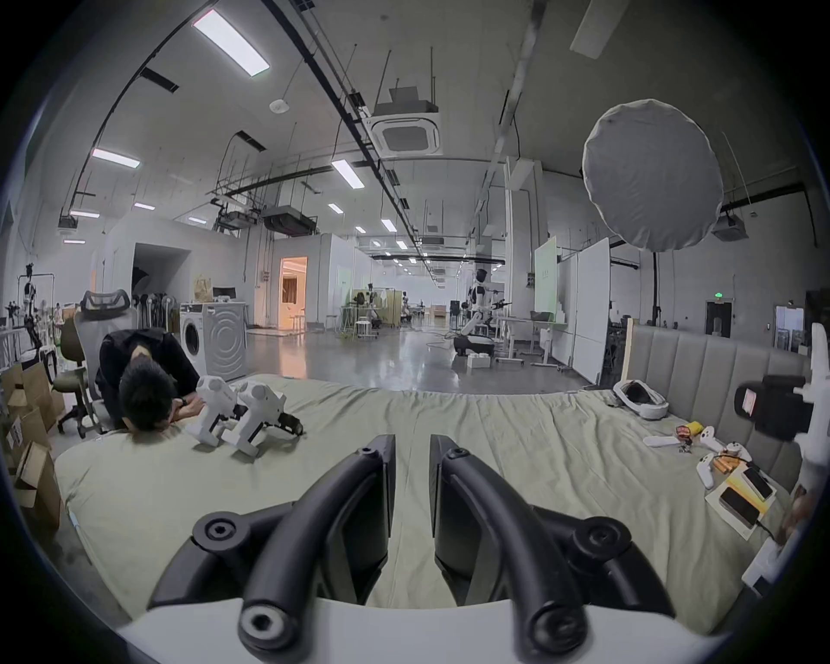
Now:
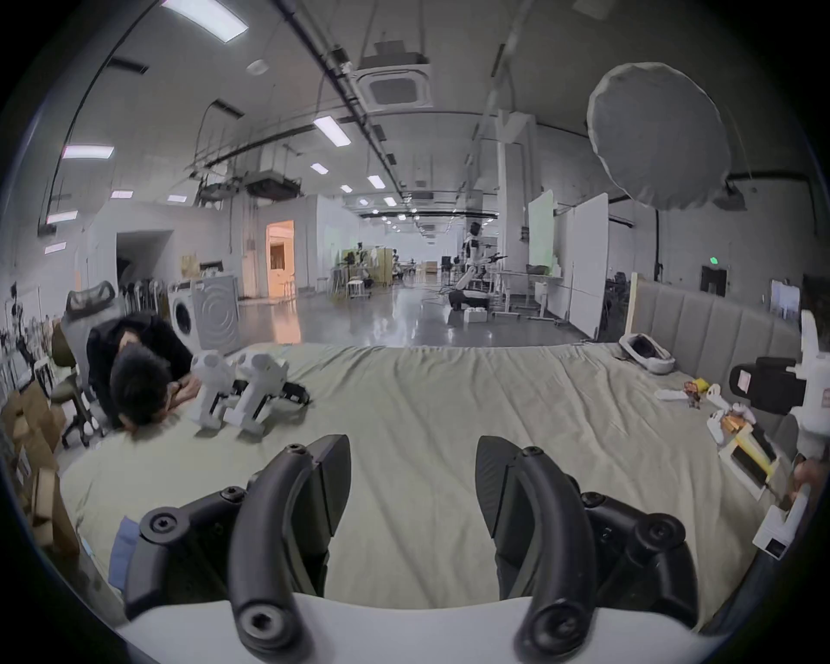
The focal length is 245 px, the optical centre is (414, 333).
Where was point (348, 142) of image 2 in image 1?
[362, 185]
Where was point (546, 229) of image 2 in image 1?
[551, 275]
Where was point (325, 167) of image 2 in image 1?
[341, 208]
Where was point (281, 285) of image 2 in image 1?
[291, 318]
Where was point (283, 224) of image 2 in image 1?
[297, 259]
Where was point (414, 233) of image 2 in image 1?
[424, 277]
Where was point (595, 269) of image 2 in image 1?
[597, 314]
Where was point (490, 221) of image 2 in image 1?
[498, 266]
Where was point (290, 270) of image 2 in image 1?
[301, 304]
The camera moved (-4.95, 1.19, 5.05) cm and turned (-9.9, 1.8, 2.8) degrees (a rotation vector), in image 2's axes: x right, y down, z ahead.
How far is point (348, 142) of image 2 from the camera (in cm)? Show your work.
In image 1: (362, 185)
Lens distortion: too large to triangulate
Estimated depth ≈ 376.7 cm
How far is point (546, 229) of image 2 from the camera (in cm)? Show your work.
In image 1: (551, 275)
Lens distortion: too large to triangulate
Estimated depth ≈ 342.8 cm
